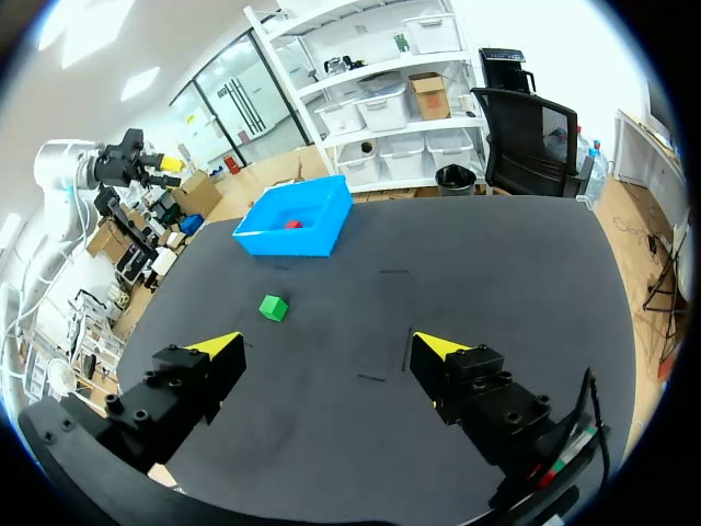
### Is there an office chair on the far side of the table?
Yes, a black one.

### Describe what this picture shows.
Two black and yellow grippers reach over a dark grey table holding a green cube and a blue bin with a red object in it, with shelves, a chair and a white robot arm in the background.

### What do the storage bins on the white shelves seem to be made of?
They seem to be made of translucent plastic.

### If I'm looking through this camera, how far away is point (401, 340)? Reply in plain English.
26.6 centimetres or so.

### Is point (392, 272) in excess of 20 centimetres from the lens? Answer yes or no.
yes

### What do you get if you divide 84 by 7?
Dividing 84 by 7 gives 12.

